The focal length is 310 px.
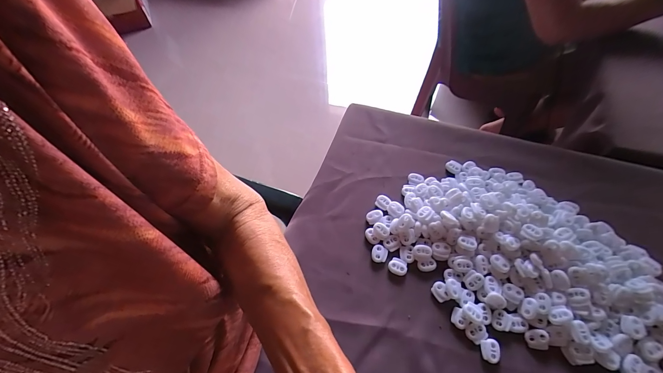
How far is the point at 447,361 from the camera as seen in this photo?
0.318m

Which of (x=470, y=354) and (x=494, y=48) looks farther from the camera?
(x=494, y=48)

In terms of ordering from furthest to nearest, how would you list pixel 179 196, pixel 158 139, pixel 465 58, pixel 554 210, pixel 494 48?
pixel 465 58 > pixel 494 48 > pixel 554 210 > pixel 179 196 > pixel 158 139

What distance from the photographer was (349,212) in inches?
16.35

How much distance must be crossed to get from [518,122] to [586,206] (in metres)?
0.617

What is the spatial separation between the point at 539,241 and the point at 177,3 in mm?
2834

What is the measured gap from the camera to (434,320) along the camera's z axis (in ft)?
1.113

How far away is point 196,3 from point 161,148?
8.772 ft

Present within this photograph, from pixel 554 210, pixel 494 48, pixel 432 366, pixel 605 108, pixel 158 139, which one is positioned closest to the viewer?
pixel 158 139

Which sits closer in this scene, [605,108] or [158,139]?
[158,139]

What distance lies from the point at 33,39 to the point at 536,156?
52.3 centimetres

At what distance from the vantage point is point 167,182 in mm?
199

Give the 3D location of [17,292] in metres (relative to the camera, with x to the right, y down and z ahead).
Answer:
(-0.141, 0.048, 0.137)

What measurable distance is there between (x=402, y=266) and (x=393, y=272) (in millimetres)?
14

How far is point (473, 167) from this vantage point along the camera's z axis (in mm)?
431

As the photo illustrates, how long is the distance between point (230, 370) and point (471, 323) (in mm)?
256

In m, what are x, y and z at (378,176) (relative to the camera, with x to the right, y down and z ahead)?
(0.069, -0.015, 0.445)

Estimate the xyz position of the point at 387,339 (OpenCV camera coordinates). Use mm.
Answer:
(61, 166, 332)

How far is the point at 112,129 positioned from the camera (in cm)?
15.8

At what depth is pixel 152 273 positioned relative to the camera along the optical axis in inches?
7.59

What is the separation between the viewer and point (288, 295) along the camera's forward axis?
22.7cm

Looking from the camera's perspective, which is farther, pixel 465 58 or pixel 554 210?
pixel 465 58

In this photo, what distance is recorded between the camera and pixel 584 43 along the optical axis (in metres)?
0.618
